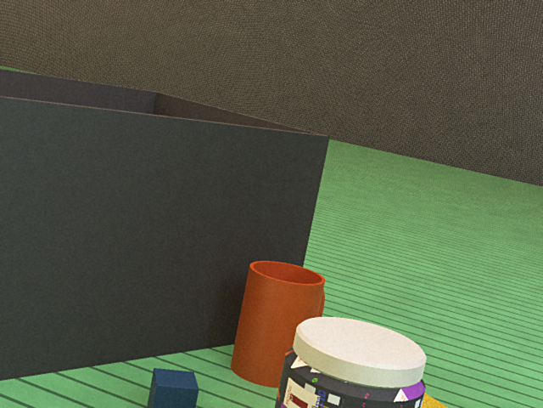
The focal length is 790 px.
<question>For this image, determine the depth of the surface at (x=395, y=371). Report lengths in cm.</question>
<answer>From the lens, the surface at (x=395, y=371) is about 45.3 cm away.</answer>
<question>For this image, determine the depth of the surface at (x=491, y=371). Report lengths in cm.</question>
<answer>From the lens, the surface at (x=491, y=371) is about 87.0 cm away.</answer>
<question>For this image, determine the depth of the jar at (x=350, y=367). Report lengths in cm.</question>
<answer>From the lens, the jar at (x=350, y=367) is about 45.0 cm away.</answer>
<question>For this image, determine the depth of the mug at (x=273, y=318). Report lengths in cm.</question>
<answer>From the lens, the mug at (x=273, y=318) is about 69.7 cm away.</answer>
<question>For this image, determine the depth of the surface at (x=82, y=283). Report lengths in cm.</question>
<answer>From the lens, the surface at (x=82, y=283) is about 64.8 cm away.</answer>
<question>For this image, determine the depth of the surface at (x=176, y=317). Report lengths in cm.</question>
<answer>From the lens, the surface at (x=176, y=317) is about 73.2 cm away.</answer>
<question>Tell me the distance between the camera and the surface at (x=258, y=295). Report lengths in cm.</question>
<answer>The surface at (x=258, y=295) is at a depth of 70.2 cm.</answer>
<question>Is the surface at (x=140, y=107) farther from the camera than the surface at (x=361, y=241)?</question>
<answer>nope</answer>
